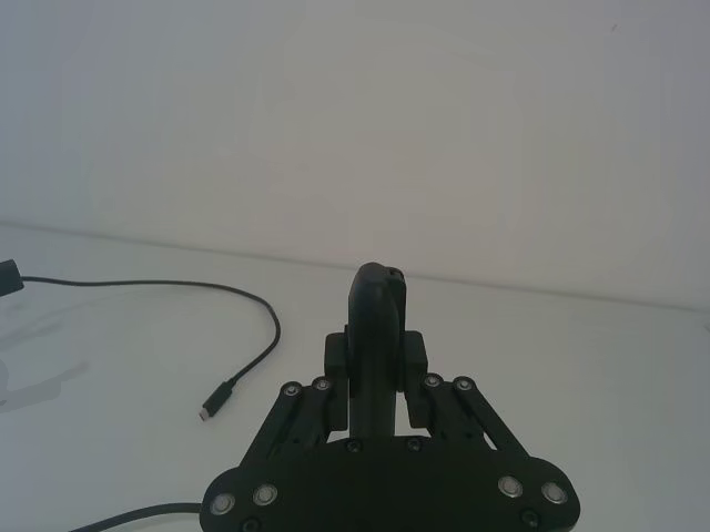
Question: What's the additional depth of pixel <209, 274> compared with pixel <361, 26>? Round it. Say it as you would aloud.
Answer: seven centimetres

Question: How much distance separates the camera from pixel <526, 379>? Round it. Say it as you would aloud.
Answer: thirty-eight centimetres

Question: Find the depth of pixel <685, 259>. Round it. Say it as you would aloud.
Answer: fifty centimetres

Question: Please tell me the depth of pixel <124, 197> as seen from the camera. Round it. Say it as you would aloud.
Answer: sixty-two centimetres

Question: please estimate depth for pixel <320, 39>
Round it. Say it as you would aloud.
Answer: forty-seven centimetres

